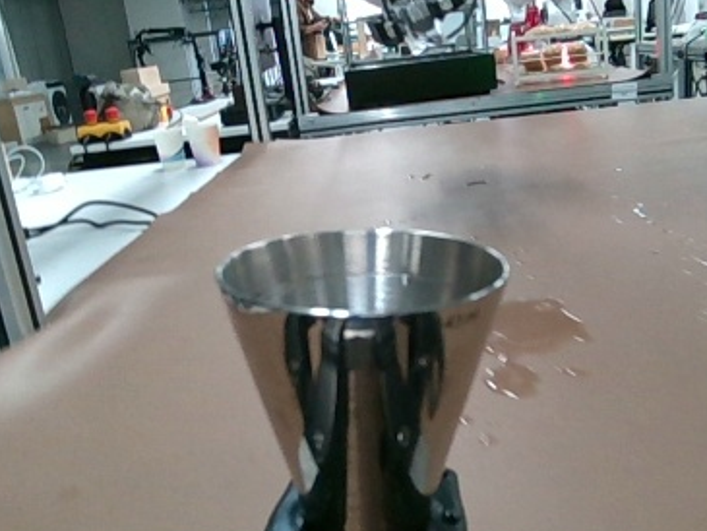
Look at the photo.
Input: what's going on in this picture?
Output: a shiny metal cup is held by a dark gripper over a brown table with some spilled liquid on it, in a busy workshop or lab with metal frames and equipment behind.
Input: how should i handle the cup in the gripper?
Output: keep it upright and move it slowly, in case there's liquid in it that could spill.
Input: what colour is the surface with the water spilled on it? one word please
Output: brown
Input: Let me know the depth of the wet puddle at column 541, row 343. I need it in inches. No need to be exact. Just the number.
Output: 21
Input: Seen from the camera, which is farther off, the surface at column 436, row 495 or the surface at column 700, row 417?
Output: surface at column 700, row 417
Input: I want to know how far the surface at column 372, row 103 is from the camera. I need it in inches. No need to be exact. Just the number.
Output: 94
Input: Compute the depth of the surface at column 684, row 373 in camera coordinates. I need it in inches. No need to be exact. Just the number.
Output: 18
